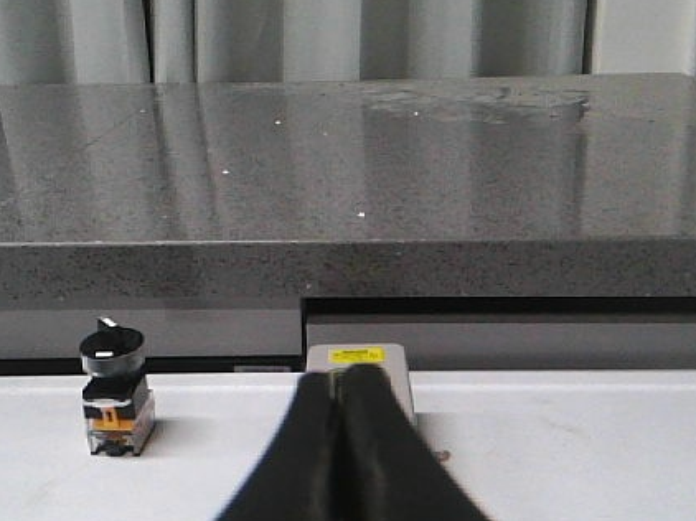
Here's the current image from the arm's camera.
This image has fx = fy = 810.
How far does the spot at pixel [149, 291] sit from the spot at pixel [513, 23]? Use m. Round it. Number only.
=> 0.76
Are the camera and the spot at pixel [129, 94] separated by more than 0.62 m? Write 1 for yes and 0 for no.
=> 1
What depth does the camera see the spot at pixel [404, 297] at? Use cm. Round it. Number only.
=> 54
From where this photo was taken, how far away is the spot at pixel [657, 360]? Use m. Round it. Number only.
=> 0.55
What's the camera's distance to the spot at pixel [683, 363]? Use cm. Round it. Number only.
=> 55
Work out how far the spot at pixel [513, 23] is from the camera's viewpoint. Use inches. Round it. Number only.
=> 44
